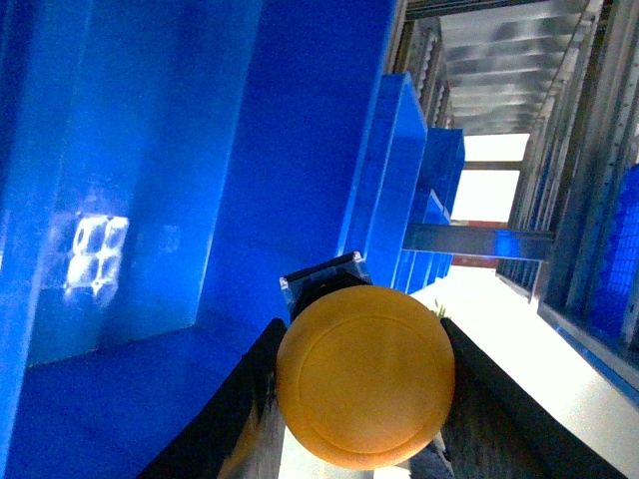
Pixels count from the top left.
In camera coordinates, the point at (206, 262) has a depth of 486 millimeters.
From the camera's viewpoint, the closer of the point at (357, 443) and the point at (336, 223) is the point at (357, 443).
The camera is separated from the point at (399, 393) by 80 millimeters.
